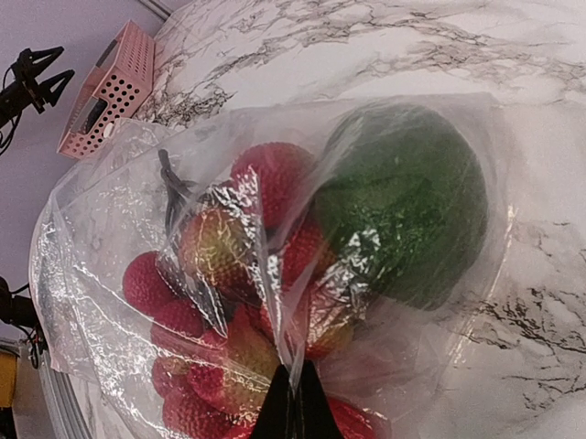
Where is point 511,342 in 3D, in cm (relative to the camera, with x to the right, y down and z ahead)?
(9.5, 5.2, 10.2)

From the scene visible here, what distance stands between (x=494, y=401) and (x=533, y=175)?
0.103 m

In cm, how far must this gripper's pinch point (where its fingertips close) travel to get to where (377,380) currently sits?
4.9

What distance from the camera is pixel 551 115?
0.115 m

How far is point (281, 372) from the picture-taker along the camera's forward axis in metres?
0.083

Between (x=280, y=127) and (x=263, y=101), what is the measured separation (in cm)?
4.8

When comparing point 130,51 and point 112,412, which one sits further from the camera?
point 130,51

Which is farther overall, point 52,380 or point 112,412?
point 52,380

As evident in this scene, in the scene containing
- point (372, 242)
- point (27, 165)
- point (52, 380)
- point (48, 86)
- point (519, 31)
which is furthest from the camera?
point (27, 165)

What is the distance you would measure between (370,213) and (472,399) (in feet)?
0.306

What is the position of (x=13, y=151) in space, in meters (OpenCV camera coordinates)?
(-0.646, -0.157, 0.545)

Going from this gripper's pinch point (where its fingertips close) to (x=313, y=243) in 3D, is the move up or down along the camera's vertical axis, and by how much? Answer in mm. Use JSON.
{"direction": "up", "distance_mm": 43}

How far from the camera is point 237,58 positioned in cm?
31.7

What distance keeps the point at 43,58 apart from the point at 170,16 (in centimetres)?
36.5

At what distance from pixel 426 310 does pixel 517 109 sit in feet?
0.378

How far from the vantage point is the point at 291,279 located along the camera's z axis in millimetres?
106

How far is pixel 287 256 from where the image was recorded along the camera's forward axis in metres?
0.109

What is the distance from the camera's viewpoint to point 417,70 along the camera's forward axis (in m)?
0.174

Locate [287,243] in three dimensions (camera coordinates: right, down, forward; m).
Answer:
(0.001, 0.009, 0.110)

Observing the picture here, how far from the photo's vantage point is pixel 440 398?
0.363 feet

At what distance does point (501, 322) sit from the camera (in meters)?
0.107

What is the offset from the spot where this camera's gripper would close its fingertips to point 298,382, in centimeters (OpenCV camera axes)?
(0.3, -0.5, -1.3)

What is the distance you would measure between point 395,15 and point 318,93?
93mm

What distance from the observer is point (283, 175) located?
12.7 cm

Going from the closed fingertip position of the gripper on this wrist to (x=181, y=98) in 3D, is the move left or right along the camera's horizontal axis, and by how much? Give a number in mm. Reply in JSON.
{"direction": "left", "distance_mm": 133}

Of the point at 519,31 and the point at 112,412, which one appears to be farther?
the point at 112,412

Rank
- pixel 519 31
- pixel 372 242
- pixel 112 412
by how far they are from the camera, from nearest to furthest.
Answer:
pixel 372 242
pixel 519 31
pixel 112 412
